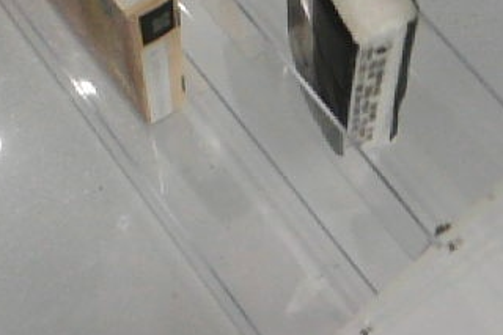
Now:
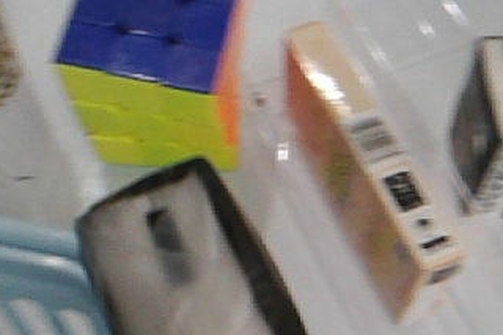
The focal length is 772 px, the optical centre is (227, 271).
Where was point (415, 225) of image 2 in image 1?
out of view
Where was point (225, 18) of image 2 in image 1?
out of view
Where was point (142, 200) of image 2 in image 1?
moved
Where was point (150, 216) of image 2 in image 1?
moved
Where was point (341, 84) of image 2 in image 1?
out of view
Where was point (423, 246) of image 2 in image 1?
out of view
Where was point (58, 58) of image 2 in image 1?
out of view
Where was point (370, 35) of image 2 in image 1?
out of view
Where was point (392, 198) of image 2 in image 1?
out of view
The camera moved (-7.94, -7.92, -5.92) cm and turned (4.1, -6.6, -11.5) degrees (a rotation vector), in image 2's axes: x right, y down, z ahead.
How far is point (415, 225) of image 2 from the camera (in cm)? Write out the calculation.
In image 1: out of view, so can't triangulate
Depth ~ 37.7 cm
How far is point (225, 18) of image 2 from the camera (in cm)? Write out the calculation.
In image 1: out of view, so can't triangulate
Depth ~ 42.2 cm
